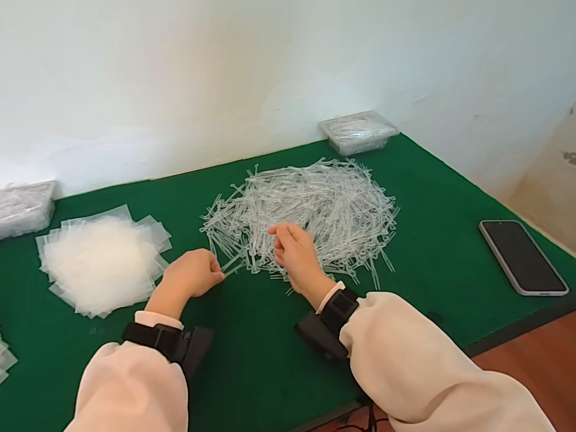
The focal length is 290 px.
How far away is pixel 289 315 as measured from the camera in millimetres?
509

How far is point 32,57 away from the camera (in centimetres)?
63.2

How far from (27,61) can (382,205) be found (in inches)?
32.88

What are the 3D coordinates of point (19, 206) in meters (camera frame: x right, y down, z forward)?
(-0.549, -0.020, 0.586)

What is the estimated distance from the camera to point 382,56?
75.3 cm

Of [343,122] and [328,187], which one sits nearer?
[328,187]

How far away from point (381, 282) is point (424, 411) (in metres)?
0.198

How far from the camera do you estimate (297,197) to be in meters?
0.632

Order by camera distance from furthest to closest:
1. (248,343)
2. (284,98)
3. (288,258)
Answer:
(284,98)
(248,343)
(288,258)

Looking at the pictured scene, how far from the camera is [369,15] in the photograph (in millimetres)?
711

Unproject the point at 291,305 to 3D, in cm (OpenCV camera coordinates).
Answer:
(0.6, 16.0, 51.2)

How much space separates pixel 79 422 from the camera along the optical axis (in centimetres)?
29.9

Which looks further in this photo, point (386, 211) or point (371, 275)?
point (386, 211)

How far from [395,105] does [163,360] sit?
837 mm

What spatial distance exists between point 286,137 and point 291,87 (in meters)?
0.128

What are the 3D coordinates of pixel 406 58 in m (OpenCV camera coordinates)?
(0.314, -0.415, 0.758)

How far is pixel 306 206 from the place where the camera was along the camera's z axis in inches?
24.24

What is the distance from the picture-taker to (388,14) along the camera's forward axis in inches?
27.44

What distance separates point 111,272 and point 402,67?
83.4cm

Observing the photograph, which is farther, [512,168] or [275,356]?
[512,168]

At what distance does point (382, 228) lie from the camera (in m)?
0.568

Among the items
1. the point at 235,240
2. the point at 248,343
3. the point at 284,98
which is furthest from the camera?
the point at 284,98

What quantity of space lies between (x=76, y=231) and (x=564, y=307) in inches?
34.18
